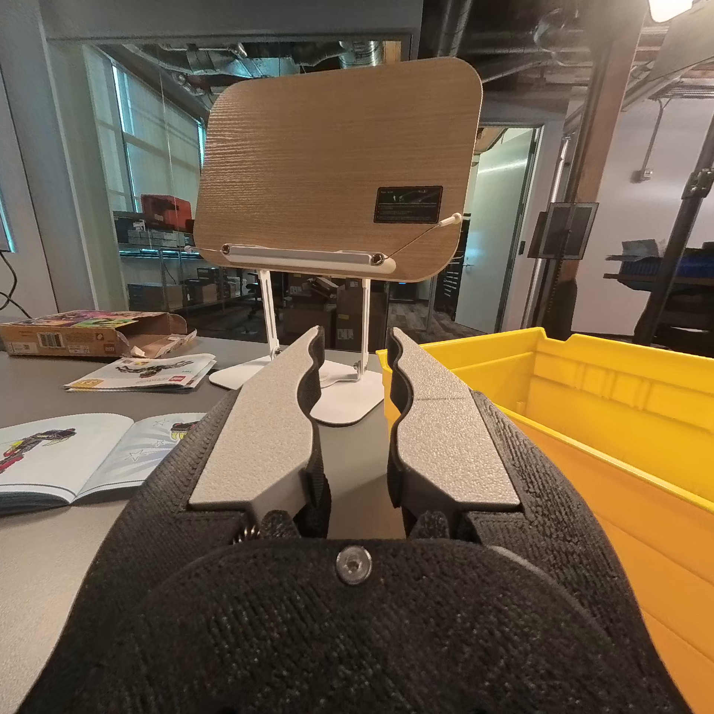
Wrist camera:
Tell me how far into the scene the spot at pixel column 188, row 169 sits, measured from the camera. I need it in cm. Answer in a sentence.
The spot at pixel column 188, row 169 appears at a camera distance of 460.0 cm.

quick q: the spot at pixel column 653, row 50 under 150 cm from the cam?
no

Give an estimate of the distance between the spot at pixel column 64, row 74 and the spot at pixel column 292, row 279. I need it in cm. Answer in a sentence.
The 3D distance between the spot at pixel column 64, row 74 and the spot at pixel column 292, row 279 comes to 254.7 cm.

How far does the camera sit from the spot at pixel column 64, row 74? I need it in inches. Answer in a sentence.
The spot at pixel column 64, row 74 is at a depth of 98.3 in.

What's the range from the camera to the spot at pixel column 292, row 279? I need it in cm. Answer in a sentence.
Looking through the camera, the spot at pixel column 292, row 279 is about 399.1 cm away.

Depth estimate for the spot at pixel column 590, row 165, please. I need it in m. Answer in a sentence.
The depth of the spot at pixel column 590, row 165 is 2.194 m.

